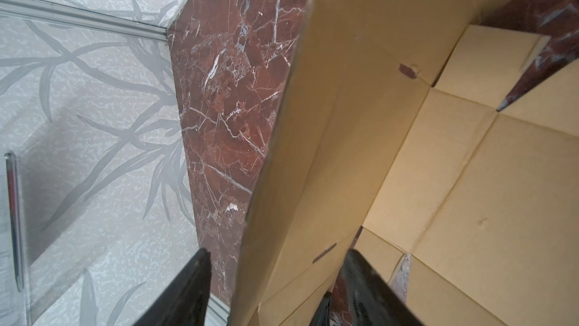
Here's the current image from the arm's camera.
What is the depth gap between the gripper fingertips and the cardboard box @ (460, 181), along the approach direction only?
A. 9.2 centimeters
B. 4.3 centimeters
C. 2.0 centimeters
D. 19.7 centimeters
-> A.
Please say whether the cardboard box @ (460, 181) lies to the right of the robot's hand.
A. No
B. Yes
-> B.
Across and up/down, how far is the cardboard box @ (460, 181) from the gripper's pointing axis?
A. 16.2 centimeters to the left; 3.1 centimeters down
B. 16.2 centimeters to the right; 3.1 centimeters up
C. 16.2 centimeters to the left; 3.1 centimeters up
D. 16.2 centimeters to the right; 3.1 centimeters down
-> D.
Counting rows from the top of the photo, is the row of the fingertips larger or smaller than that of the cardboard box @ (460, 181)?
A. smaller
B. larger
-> B.
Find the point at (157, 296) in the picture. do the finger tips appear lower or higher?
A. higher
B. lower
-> A.
